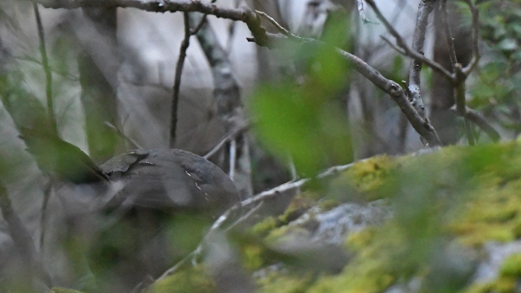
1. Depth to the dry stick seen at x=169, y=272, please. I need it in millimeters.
805 millimeters
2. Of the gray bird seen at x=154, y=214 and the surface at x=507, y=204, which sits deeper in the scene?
The gray bird seen at x=154, y=214
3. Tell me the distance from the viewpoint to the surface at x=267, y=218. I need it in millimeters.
864 millimeters
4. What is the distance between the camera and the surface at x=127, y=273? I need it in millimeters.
938 millimeters
